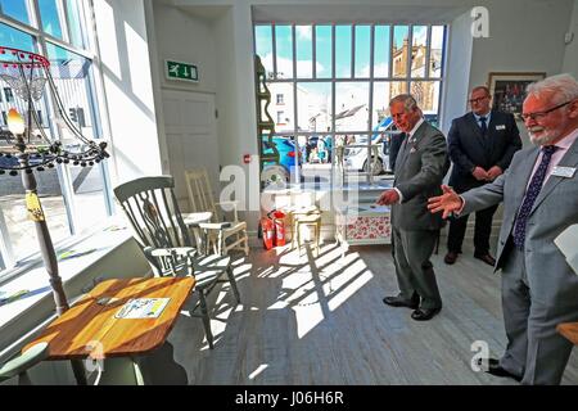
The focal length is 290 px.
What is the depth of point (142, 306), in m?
1.322
